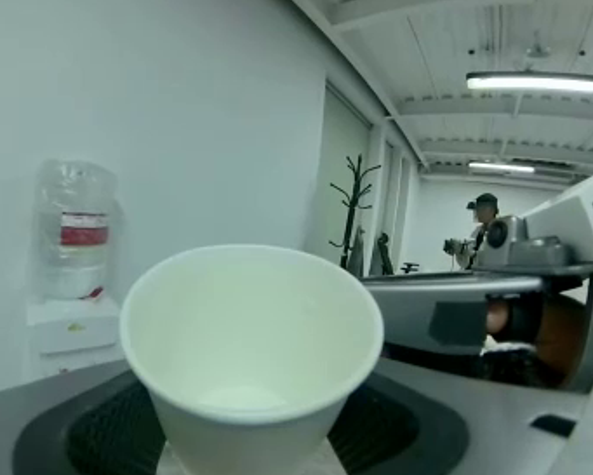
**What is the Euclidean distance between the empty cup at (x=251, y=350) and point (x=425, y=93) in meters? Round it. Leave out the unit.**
3.5

